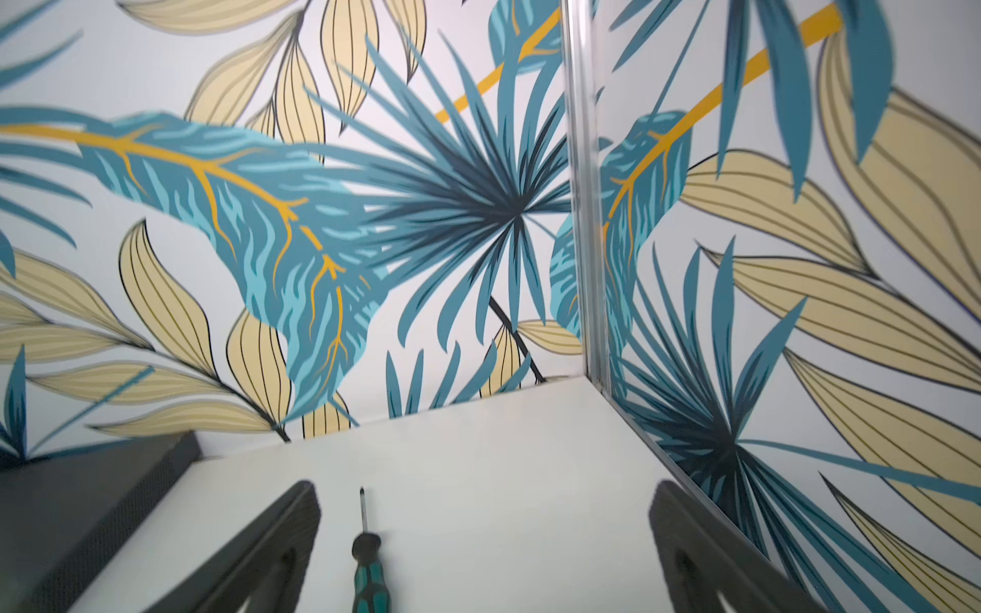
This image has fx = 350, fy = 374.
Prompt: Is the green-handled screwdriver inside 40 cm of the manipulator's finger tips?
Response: Yes.

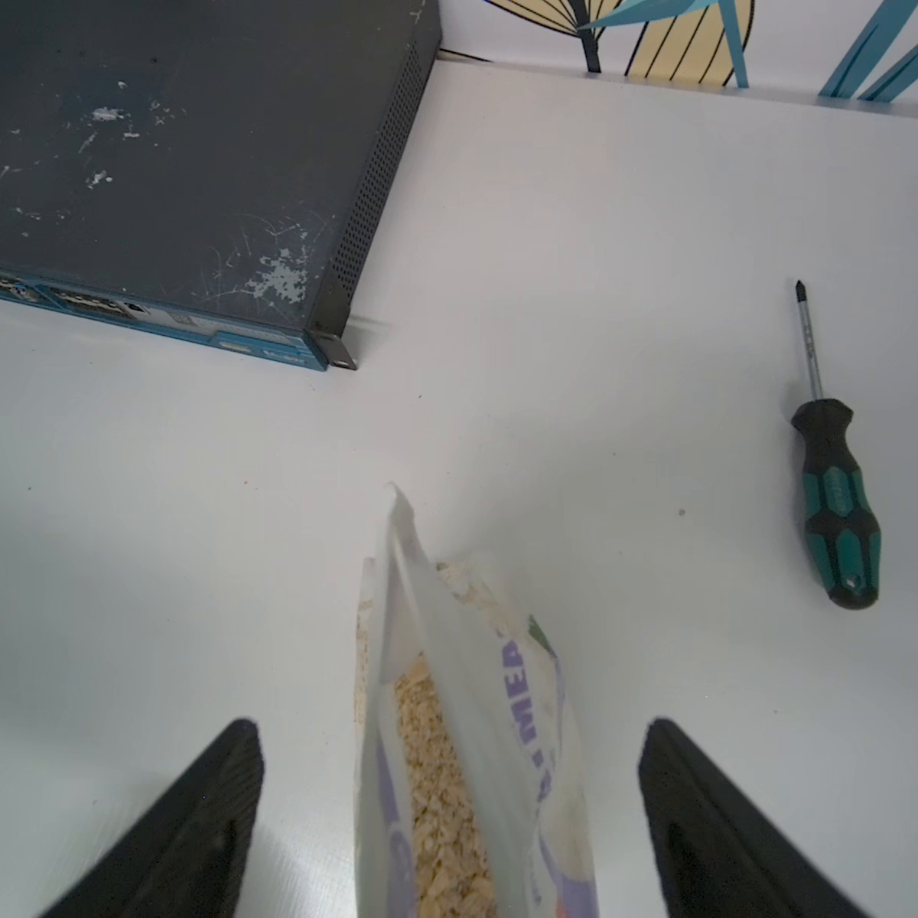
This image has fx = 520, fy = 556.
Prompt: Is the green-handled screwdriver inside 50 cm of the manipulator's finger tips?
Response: Yes.

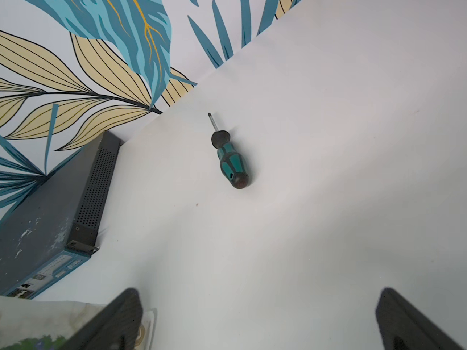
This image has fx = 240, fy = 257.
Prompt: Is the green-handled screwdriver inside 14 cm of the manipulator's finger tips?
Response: No.

